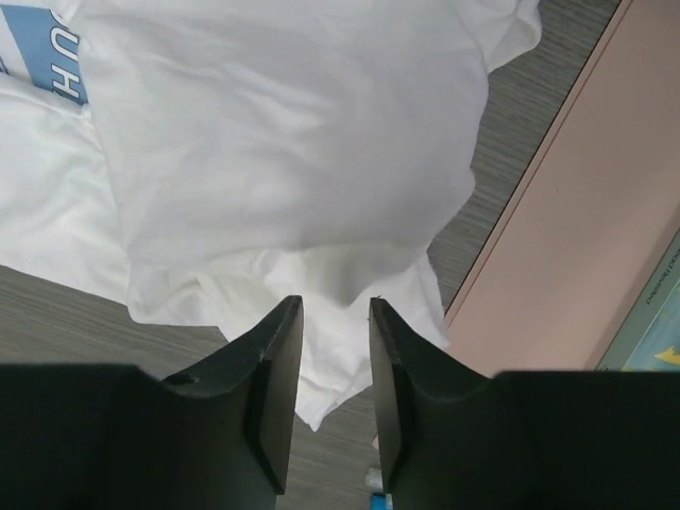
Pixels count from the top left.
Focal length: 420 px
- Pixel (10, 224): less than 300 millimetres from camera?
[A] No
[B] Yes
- B
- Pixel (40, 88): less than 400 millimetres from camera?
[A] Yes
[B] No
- A
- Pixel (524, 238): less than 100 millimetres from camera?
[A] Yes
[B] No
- B
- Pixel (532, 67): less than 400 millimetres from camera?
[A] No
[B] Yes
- B
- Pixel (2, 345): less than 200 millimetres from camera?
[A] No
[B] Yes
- A
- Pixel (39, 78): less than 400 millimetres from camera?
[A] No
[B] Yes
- B
